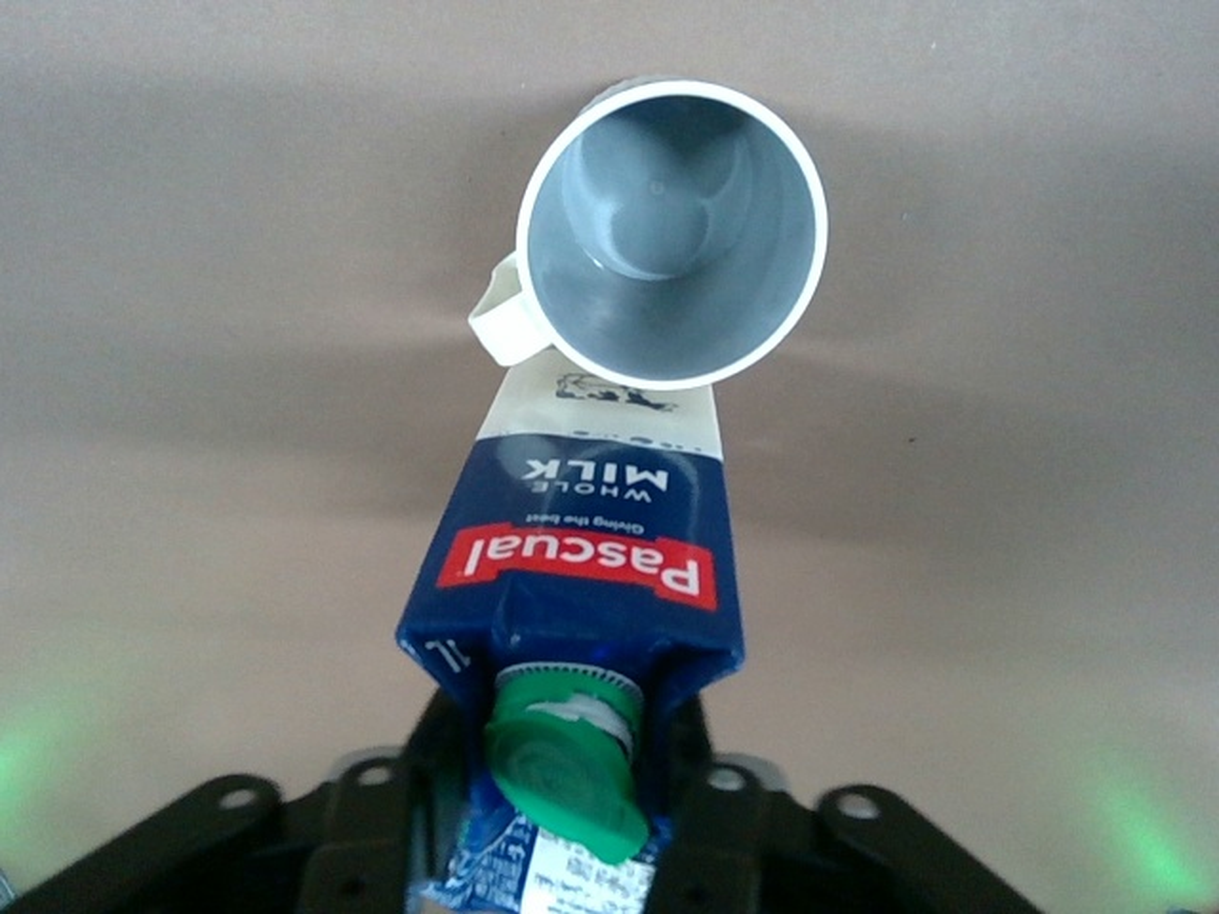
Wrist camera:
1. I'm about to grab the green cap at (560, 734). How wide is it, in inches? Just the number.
1.0
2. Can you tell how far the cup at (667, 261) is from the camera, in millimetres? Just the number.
289
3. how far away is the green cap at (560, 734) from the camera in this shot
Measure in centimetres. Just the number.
12.6
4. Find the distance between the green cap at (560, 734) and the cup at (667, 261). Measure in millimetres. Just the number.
208
